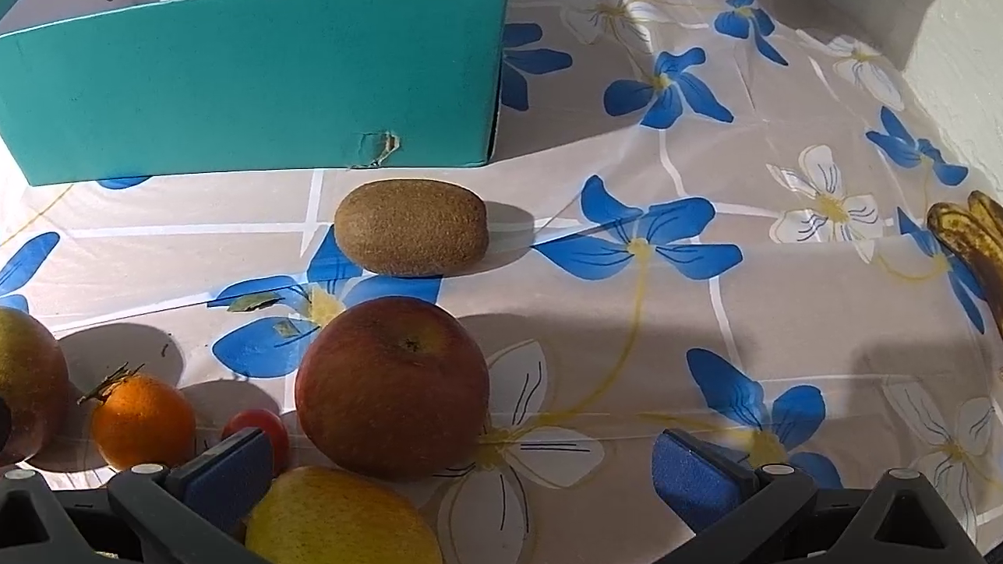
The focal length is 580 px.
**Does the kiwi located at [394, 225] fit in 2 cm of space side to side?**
Nope

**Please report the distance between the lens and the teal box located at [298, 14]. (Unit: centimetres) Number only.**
21.3

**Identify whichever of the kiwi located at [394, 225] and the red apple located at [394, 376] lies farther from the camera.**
kiwi

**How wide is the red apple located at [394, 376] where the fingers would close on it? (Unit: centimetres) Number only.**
6.6

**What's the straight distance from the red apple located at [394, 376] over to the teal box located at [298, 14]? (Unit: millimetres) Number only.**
152

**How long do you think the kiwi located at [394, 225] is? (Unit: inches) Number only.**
2.6

